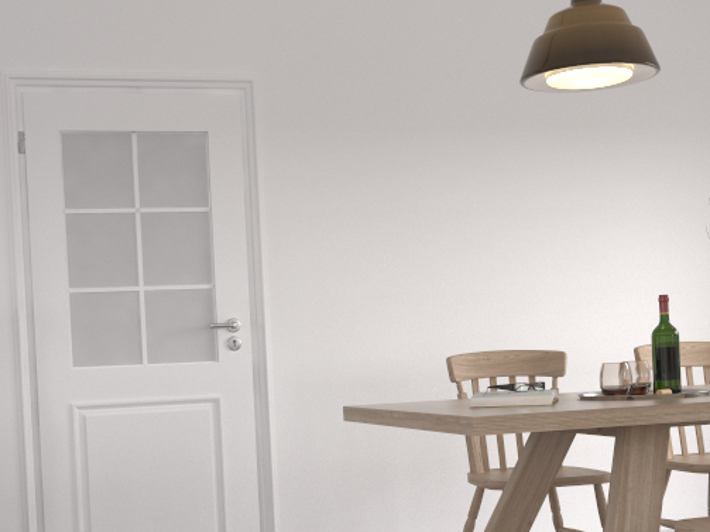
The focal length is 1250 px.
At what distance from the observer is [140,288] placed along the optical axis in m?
5.03

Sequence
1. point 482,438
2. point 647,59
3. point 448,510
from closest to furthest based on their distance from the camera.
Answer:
point 647,59
point 482,438
point 448,510

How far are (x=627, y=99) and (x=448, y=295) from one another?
1.26 m

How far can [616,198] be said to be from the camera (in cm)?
577

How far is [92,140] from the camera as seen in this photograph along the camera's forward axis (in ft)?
16.5

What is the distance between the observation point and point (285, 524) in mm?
5135

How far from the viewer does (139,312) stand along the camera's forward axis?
5.03 metres

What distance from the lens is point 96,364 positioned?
16.3 ft

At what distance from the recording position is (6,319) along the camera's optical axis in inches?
190

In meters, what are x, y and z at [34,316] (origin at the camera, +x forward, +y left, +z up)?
(4.87, 1.26, -0.20)

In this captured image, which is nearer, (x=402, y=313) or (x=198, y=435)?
(x=198, y=435)

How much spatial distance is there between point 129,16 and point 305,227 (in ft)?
3.65

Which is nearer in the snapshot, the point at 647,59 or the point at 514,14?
the point at 647,59

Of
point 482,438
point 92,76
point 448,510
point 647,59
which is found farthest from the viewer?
point 448,510

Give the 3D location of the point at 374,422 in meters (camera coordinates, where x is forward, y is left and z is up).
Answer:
(3.77, -0.06, -0.47)

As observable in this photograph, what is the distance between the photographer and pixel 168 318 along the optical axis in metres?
5.07

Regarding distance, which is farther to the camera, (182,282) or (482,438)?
(182,282)

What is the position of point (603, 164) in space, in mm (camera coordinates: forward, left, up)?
(5759, -1112, 450)

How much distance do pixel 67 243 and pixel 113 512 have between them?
1094mm

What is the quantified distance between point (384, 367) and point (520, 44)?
156 centimetres

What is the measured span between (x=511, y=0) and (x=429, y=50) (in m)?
0.46

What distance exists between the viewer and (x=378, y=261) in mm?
5366

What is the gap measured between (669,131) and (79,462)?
10.0 feet
